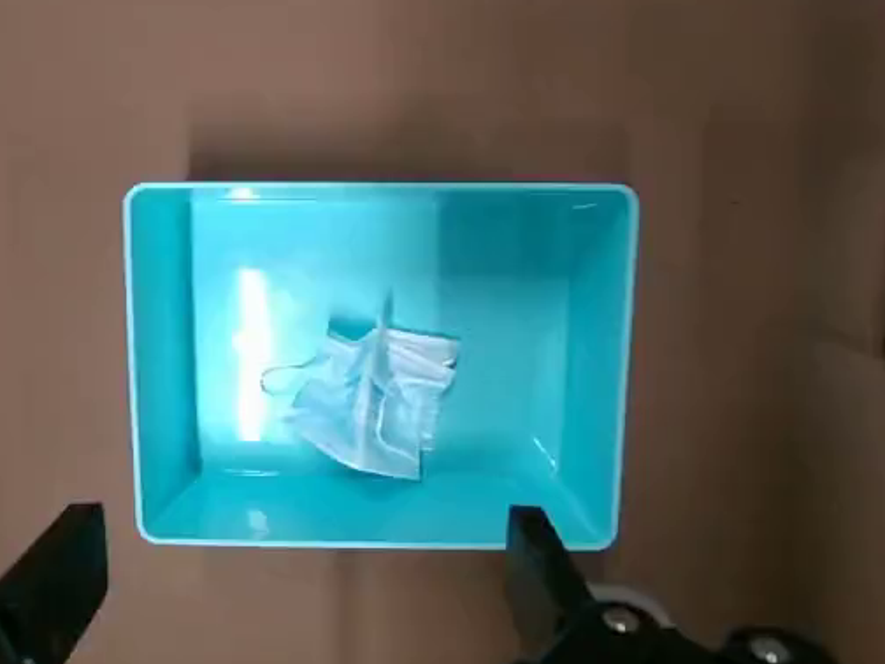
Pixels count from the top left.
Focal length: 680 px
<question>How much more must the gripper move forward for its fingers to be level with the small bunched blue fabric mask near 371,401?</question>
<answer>32.7 cm</answer>
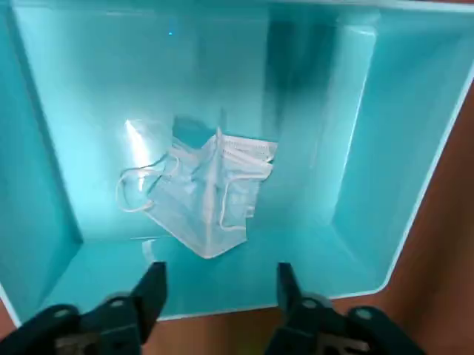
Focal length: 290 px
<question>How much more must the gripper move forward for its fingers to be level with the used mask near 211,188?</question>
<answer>10.4 cm</answer>
